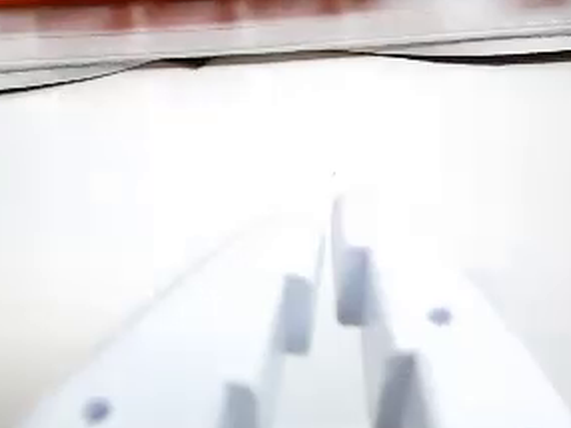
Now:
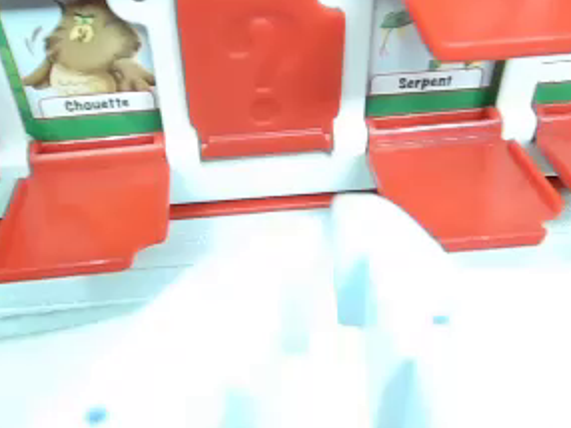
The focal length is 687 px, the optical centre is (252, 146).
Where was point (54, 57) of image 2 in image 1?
out of view
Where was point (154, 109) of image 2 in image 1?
out of view
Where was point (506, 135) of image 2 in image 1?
out of view
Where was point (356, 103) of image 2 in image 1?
out of view
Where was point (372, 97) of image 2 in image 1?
out of view
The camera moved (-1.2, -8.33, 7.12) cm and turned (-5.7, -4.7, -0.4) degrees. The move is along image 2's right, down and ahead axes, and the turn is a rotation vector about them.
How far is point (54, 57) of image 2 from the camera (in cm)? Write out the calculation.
Same point in image 1: out of view, so can't triangulate
Depth: about 12.5 cm
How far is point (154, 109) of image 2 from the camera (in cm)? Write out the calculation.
Same point in image 1: out of view, so can't triangulate
Depth: about 13.5 cm
